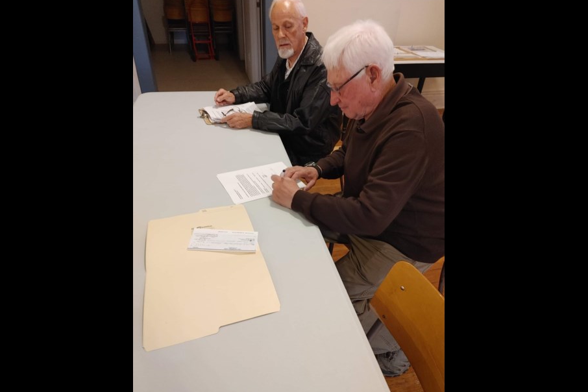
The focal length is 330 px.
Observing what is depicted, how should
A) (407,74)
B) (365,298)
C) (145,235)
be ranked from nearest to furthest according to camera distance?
(145,235)
(365,298)
(407,74)

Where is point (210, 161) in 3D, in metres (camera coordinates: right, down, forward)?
(-0.34, -0.14, 1.34)

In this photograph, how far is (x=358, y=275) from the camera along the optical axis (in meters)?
1.24

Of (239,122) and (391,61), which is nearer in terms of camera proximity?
(391,61)

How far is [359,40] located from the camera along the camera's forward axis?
1023 mm

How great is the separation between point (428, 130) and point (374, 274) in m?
0.54

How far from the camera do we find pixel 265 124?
5.26ft

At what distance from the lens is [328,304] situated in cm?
77

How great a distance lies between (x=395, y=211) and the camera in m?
1.01

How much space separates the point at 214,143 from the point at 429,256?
1002 mm

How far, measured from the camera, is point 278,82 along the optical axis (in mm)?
1922

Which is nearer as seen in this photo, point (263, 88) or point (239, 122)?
point (239, 122)

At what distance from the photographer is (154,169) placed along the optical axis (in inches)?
50.0

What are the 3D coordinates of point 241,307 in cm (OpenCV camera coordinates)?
(-12, 25, 75)

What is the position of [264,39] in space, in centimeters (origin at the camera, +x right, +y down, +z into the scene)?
(-27, -144, 307)

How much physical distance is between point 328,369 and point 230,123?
127cm

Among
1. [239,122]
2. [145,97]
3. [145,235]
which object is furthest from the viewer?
[145,97]

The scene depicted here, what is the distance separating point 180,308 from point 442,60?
10.8ft

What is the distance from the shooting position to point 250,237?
0.94 metres

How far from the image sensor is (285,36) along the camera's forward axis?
5.74ft

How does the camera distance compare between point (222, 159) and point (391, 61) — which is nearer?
point (391, 61)

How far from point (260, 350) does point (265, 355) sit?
0.05 ft

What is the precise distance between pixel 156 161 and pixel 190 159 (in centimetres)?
13
